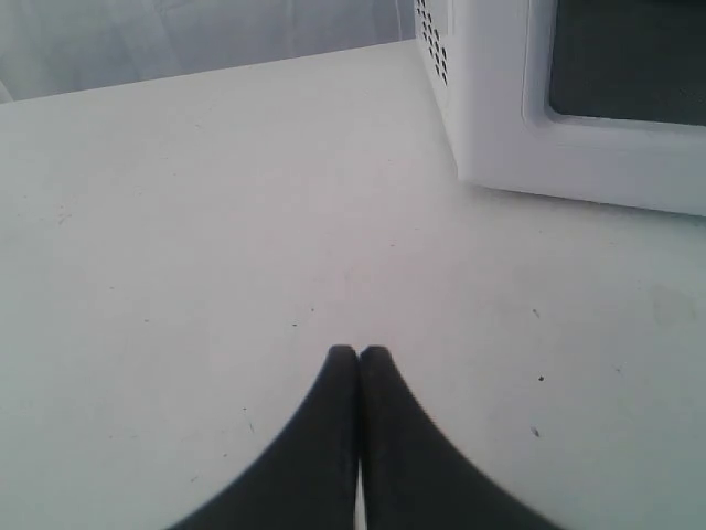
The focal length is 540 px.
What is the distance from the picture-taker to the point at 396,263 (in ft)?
1.252

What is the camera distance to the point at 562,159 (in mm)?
378

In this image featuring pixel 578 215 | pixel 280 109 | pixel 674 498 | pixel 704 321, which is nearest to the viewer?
pixel 674 498

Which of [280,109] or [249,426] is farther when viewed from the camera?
[280,109]

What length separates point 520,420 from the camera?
0.270 m

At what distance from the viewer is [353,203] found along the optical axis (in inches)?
17.60

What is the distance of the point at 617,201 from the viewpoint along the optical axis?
38.3 cm

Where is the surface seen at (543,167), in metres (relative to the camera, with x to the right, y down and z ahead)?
(0.136, -0.052, 0.387)

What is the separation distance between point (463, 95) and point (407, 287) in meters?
0.138

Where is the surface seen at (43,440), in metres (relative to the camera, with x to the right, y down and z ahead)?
(-0.167, 0.108, 0.297)

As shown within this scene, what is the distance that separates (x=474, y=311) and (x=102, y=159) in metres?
0.438

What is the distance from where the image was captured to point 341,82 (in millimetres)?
644

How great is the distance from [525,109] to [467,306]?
13.9 centimetres

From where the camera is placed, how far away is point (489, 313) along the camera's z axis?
334 millimetres

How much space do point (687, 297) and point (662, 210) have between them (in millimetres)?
76

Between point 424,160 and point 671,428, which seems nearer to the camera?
point 671,428

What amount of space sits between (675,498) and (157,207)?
425mm

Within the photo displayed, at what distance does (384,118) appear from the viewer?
559mm

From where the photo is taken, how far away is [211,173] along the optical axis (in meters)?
0.521

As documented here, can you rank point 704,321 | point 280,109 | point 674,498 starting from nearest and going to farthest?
point 674,498 < point 704,321 < point 280,109

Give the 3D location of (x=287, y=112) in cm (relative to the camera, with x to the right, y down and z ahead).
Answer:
(-7.1, -14.2, 60.2)

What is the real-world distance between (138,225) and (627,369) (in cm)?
38.1

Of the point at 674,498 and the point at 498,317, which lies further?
the point at 498,317
